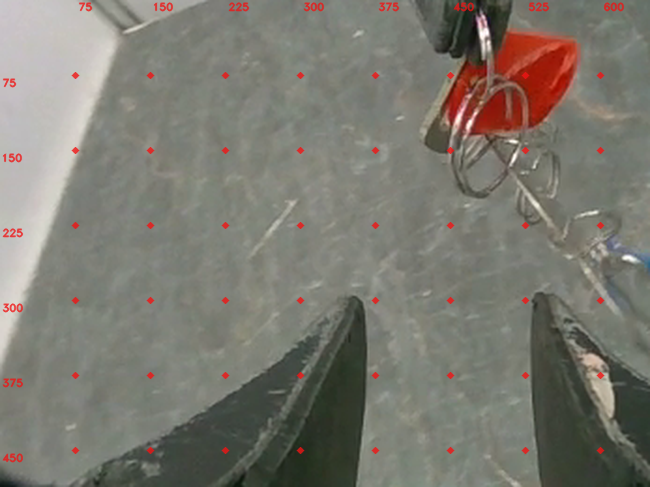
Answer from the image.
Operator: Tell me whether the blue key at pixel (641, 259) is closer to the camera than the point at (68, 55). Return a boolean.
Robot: True
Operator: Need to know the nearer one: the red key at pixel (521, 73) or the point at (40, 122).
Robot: The red key at pixel (521, 73).
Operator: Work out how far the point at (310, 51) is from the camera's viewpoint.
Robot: 86.2 centimeters.
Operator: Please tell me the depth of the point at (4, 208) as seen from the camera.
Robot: 94.0 centimeters.
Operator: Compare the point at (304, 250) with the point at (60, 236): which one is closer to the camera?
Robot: The point at (304, 250).
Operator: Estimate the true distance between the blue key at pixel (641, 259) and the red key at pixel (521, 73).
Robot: 43.8 centimeters.
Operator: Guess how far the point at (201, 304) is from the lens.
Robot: 75.8 centimeters.
